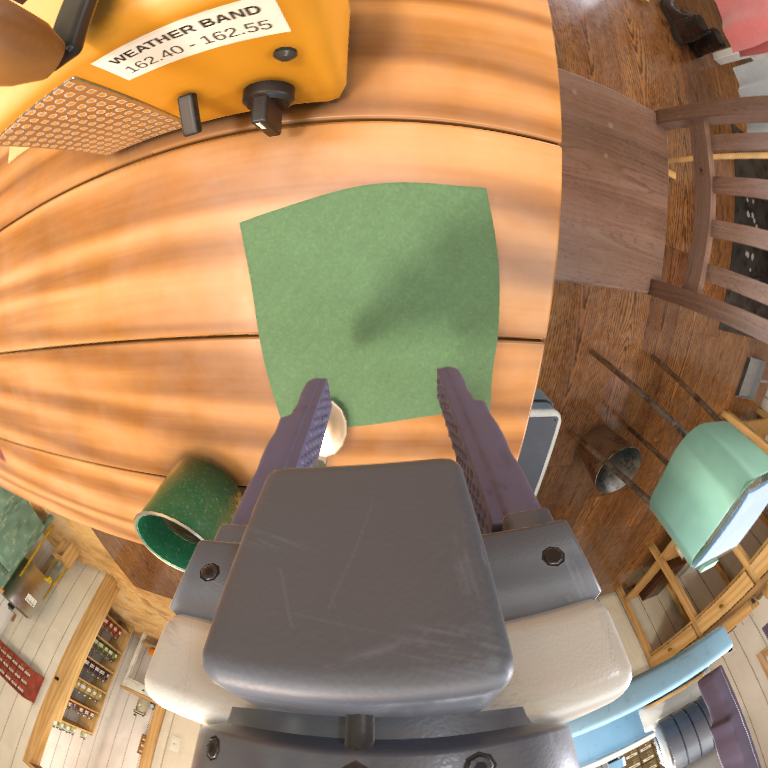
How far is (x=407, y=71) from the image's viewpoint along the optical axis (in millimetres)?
150

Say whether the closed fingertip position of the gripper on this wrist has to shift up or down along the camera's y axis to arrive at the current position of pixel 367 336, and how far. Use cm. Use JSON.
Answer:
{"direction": "up", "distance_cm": 3.5}

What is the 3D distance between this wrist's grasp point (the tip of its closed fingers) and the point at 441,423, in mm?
107

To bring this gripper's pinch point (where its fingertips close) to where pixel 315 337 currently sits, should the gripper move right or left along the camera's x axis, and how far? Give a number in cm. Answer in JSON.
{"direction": "left", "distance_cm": 4.8}

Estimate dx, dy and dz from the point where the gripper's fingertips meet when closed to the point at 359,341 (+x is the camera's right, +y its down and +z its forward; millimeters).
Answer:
(-17, -32, 63)

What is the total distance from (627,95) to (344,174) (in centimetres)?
132.5

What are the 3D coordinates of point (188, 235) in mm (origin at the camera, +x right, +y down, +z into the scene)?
(-141, -107, 195)

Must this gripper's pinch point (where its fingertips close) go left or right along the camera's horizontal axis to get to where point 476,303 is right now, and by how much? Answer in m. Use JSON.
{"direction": "right", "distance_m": 0.064}

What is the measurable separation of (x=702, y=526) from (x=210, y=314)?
1002 mm

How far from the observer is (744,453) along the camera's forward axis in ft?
1.488

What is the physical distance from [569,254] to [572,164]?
165 millimetres

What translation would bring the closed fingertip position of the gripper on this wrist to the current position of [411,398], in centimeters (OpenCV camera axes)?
(2.1, 0.9, 8.2)

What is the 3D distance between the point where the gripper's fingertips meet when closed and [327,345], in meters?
0.081

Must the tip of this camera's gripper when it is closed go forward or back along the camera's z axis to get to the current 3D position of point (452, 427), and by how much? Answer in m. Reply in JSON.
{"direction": "back", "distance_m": 0.044}

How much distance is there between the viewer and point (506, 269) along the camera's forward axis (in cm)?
21.0

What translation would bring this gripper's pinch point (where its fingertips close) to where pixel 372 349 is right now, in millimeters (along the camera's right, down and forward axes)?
(-8, -26, 65)

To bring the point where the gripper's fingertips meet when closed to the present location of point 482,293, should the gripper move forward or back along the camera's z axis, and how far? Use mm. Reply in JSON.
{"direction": "forward", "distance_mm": 48}

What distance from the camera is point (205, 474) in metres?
0.261

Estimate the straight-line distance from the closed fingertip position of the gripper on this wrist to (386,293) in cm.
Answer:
7.9

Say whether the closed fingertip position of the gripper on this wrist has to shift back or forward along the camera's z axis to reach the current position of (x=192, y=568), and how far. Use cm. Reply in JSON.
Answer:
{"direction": "back", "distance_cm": 11.5}
